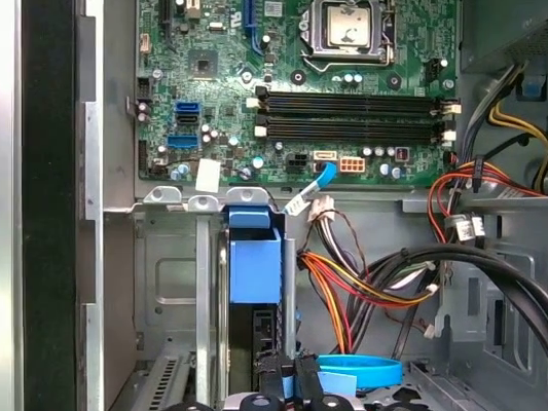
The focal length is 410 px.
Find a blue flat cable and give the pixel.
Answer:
(355,369)

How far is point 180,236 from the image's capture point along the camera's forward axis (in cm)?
32.1

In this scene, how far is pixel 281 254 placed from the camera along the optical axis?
183 mm

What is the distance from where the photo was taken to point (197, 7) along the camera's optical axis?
29.4 centimetres

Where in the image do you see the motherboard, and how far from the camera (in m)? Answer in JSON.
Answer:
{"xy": [324, 68], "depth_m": 0.318}

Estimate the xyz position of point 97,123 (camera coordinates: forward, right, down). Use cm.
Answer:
(15.5, -6.8, -3.1)

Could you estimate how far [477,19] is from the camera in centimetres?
32.3

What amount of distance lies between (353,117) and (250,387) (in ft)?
0.715

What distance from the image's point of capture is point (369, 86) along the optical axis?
32.2cm

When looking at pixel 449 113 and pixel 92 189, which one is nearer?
pixel 92 189

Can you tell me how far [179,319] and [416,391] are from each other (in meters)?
0.188

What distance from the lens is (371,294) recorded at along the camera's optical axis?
257 mm

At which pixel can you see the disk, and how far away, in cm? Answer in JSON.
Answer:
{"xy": [253, 263], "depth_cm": 17.0}

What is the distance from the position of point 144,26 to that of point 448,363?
1.184 ft

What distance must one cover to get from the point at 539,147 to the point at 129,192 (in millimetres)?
335

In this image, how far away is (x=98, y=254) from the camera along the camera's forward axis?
0.154 m

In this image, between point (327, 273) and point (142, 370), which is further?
point (142, 370)

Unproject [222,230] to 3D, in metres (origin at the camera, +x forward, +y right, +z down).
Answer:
(0.175, -0.022, 0.011)

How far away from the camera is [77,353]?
0.148 meters

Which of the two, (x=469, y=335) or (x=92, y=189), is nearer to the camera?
(x=92, y=189)
